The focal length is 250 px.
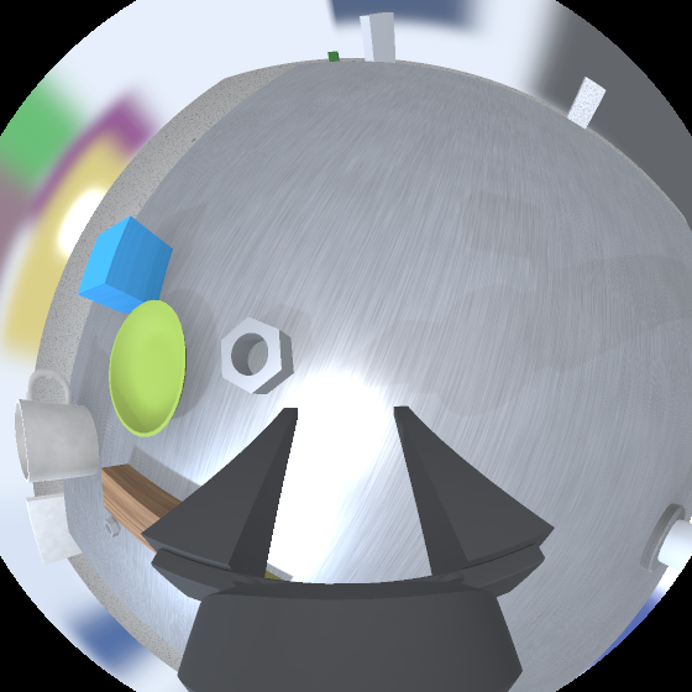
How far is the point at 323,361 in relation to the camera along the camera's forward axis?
0.149 m

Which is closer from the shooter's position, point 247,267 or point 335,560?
point 335,560

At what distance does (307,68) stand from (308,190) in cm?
41.9

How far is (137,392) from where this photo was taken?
0.521ft

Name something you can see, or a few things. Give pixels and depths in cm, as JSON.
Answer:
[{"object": "block", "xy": [134, 499], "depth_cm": 11.2}, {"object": "bowl", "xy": [147, 368], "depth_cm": 16.2}, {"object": "nut", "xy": [241, 350], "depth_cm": 14.6}, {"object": "cube", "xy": [125, 267], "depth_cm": 13.6}]

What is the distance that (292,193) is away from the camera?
0.180 metres

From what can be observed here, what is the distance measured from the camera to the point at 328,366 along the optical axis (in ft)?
0.484

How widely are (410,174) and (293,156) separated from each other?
0.378 ft

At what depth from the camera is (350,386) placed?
144mm

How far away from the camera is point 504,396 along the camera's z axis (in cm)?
13.0

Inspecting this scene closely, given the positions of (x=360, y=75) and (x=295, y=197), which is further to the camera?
(x=360, y=75)

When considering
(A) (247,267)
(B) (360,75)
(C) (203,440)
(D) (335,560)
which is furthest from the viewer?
(B) (360,75)

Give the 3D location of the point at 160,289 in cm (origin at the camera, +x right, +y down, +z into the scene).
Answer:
(-16.6, -5.0, 17.8)

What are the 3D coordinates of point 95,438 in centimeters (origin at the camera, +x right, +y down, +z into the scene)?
(-26.8, 9.9, 16.1)

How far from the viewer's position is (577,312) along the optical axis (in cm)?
13.1

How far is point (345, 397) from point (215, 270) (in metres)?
0.139

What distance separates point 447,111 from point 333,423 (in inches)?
13.85

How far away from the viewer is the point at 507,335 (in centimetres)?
13.7
